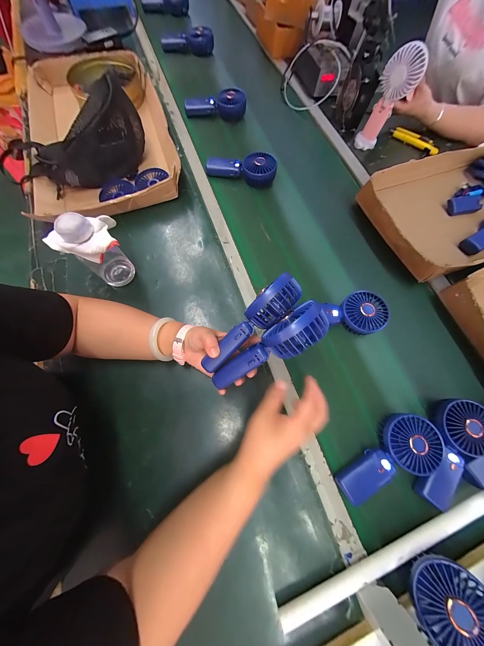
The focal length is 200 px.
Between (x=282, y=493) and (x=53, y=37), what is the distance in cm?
133.3

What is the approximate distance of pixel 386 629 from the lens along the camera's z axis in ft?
0.753

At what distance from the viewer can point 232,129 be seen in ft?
2.002

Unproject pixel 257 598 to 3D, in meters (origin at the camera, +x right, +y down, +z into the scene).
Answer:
(0.022, 0.384, 0.283)

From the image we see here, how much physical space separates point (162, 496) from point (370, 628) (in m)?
0.323

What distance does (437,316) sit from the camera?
457 mm

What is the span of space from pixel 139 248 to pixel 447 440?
2.264ft

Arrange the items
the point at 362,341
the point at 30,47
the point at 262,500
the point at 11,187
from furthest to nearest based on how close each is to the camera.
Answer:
1. the point at 11,187
2. the point at 30,47
3. the point at 362,341
4. the point at 262,500

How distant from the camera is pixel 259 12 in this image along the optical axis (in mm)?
707

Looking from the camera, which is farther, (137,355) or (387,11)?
(387,11)

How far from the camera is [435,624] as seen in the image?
0.247 meters

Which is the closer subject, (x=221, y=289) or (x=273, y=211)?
(x=221, y=289)

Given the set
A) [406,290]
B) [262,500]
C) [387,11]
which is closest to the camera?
[262,500]

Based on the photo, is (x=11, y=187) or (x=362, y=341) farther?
(x=11, y=187)

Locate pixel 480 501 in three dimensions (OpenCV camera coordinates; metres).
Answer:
(0.371, 0.277, 0.316)

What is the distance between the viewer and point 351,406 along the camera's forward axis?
0.388m

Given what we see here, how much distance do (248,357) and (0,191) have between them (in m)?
2.092

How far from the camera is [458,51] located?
603mm

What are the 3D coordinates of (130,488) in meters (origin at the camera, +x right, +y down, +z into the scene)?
(-0.175, 0.259, 0.319)

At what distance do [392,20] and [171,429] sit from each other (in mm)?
1171

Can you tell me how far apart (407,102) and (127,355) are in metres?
0.999

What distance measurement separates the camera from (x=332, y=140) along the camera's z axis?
63.2 centimetres

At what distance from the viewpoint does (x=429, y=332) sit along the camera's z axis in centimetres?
44.1
